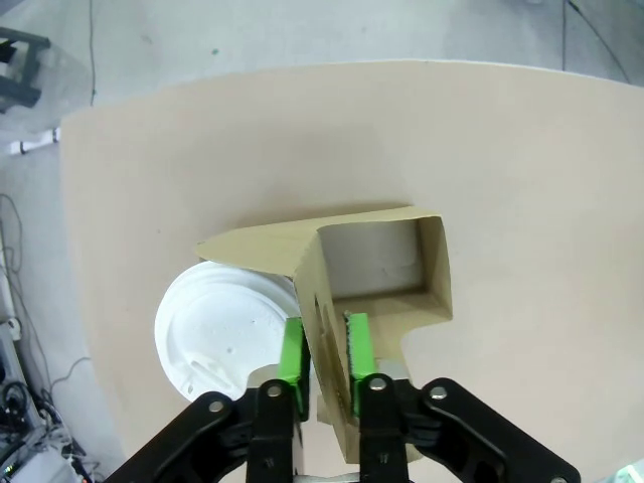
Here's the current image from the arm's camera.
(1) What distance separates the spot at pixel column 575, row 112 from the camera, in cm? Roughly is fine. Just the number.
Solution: 32
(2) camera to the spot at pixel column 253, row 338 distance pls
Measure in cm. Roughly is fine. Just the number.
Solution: 18
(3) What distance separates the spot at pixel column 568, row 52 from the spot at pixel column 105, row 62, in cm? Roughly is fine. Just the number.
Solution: 176
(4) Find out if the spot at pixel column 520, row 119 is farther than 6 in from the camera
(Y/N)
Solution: Y
